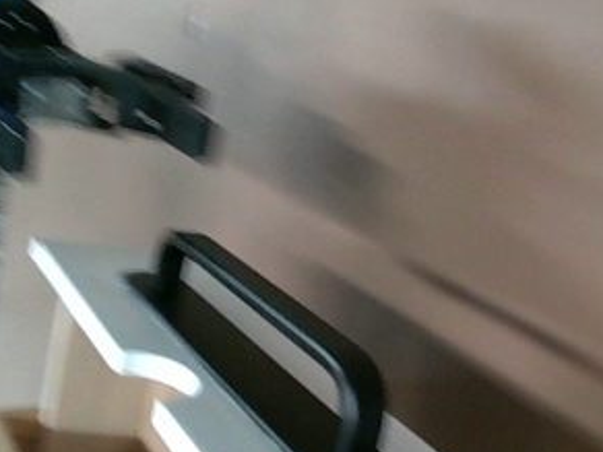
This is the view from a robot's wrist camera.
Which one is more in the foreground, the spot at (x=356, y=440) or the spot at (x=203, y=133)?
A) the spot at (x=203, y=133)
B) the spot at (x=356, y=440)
B
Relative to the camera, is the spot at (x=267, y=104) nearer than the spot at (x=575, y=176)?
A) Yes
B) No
B
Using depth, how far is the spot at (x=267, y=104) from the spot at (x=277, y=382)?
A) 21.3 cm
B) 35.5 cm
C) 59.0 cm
B
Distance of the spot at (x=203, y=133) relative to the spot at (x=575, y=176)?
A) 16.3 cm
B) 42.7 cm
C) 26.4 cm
A
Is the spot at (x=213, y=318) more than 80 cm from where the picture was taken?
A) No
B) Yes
A
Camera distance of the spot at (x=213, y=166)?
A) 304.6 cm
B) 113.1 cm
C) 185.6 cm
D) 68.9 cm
D
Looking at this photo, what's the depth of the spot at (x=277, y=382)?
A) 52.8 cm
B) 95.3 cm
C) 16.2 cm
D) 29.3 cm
D
